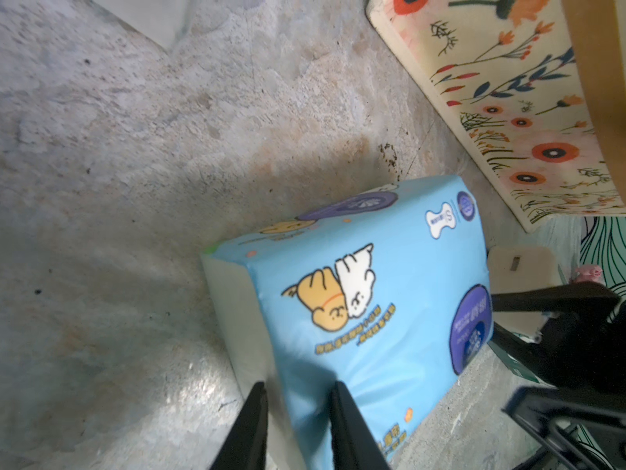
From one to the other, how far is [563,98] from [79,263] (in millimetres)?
297

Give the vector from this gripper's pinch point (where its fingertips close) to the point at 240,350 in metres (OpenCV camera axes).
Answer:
(-0.024, -0.007, 0.013)

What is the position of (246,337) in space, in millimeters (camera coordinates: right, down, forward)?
(-25, 36, 97)

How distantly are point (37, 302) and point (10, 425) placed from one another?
0.125 feet

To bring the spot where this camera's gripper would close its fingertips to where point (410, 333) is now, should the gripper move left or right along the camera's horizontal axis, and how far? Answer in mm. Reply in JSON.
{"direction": "right", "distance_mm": 48}

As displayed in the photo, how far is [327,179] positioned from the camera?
0.543 feet

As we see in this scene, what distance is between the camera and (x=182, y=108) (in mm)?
114

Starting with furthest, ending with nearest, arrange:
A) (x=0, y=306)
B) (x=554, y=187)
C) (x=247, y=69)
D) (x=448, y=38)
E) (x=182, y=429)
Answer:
(x=554, y=187) > (x=448, y=38) > (x=247, y=69) > (x=182, y=429) > (x=0, y=306)

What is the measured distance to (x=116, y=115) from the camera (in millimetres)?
99

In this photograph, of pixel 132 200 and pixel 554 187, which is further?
pixel 554 187

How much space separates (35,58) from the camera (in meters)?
0.085

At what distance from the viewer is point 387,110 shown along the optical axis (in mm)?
201

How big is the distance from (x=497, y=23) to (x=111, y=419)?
27.6 cm

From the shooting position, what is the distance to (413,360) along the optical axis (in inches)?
4.57

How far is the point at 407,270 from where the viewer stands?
0.115m

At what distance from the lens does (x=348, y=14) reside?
0.177 m

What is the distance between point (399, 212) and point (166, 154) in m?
0.104

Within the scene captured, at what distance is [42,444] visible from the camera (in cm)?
8.4

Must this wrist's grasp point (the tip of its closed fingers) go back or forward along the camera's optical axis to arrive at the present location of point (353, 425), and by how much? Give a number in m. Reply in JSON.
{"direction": "back", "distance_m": 0.023}

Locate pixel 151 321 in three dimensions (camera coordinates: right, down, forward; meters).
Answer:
(-0.068, 0.034, 0.105)

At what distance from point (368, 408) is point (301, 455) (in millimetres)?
31

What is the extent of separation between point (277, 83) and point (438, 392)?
16.9 centimetres

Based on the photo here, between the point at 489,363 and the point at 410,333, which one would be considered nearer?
the point at 410,333

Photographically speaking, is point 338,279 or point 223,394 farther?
point 223,394

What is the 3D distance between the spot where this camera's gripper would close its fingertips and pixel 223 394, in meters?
0.051

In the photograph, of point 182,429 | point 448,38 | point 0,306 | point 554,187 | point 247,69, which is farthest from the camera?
point 554,187

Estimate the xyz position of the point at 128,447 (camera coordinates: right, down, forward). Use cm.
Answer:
(-7.5, 8.1, 10.0)
